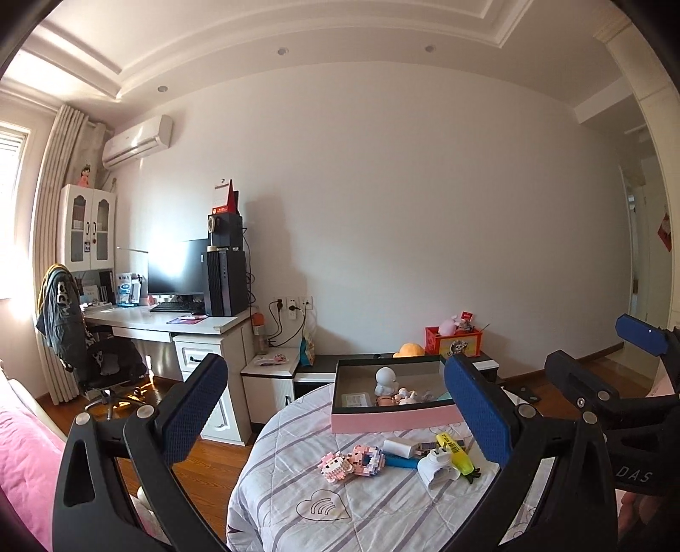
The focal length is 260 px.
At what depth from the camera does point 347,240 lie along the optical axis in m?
1.643

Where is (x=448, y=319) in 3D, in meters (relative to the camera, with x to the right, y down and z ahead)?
(0.717, 0.253, 1.526)

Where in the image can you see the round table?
(340, 510)

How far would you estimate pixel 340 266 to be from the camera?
1652mm

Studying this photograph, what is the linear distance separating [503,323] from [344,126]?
1827 mm

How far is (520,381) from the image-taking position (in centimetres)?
161.4

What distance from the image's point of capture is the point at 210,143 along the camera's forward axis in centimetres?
166.0

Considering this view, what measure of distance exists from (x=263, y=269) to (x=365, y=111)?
1.338 meters

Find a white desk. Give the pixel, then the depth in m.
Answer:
(168, 329), 1.157 m

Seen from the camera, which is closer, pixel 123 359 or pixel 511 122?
pixel 123 359

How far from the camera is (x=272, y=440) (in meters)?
0.400

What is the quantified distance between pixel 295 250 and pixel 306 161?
2.015ft

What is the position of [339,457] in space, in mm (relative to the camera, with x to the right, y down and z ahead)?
(8, 262, 322)

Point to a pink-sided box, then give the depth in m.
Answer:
[395, 418], 0.422 m

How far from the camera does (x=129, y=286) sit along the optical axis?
67.14 inches

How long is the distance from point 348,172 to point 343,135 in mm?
290

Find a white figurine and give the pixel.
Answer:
(384, 380)

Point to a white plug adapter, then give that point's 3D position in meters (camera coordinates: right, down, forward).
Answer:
(435, 467), at (0.140, 0.260, 0.273)

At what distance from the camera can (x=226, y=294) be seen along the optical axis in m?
1.352

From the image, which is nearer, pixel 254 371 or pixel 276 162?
pixel 254 371

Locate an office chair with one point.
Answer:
[98,361]

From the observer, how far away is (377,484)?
0.942 ft
